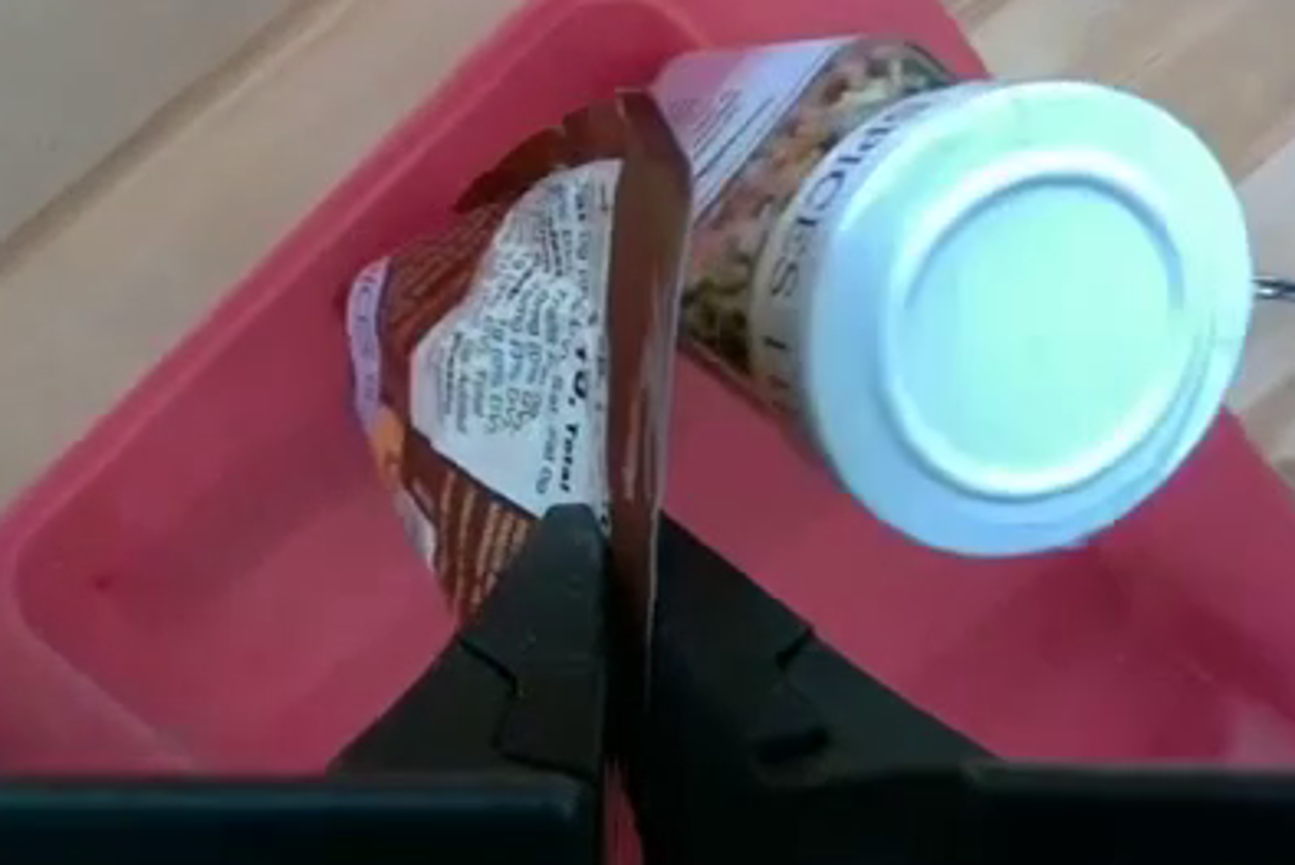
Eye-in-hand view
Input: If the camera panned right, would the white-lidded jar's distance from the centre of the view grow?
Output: No.
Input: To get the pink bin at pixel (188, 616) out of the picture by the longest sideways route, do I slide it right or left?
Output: Right.
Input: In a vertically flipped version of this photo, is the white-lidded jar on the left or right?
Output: Right.
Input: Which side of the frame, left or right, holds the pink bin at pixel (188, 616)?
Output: Left.
